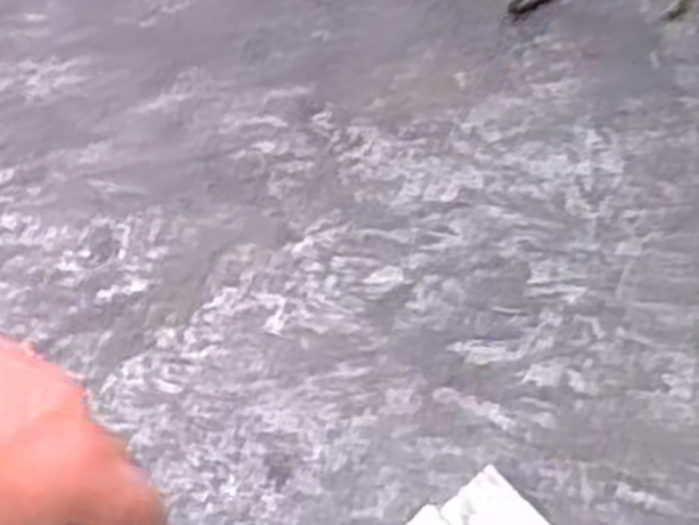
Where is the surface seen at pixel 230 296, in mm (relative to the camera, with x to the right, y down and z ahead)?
(-86, 24, 846)

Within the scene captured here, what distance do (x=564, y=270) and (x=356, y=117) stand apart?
0.197m

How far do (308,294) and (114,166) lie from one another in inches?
7.00

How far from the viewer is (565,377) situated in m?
0.846

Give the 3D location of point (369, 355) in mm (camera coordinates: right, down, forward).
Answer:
(14, 65, 836)

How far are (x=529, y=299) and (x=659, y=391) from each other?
0.111 meters

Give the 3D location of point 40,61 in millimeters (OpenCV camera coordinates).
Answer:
(-245, -159, 916)

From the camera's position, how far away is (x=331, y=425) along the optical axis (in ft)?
2.652

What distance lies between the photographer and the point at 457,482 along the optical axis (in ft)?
2.625

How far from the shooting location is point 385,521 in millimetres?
780

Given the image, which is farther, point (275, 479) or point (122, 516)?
point (275, 479)

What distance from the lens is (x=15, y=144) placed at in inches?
34.76

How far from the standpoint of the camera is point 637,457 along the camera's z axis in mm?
827

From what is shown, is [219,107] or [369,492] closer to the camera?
[369,492]

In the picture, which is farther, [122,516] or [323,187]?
[323,187]

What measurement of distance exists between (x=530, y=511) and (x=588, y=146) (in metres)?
0.299

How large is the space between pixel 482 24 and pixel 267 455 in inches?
16.19

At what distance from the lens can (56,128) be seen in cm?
89.5

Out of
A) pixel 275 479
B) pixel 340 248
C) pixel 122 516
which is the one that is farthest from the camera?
pixel 340 248

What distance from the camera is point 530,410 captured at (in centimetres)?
83.1

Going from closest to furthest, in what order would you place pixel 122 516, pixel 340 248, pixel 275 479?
1. pixel 122 516
2. pixel 275 479
3. pixel 340 248

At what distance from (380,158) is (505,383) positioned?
0.650ft

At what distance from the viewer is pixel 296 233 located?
34.20 inches
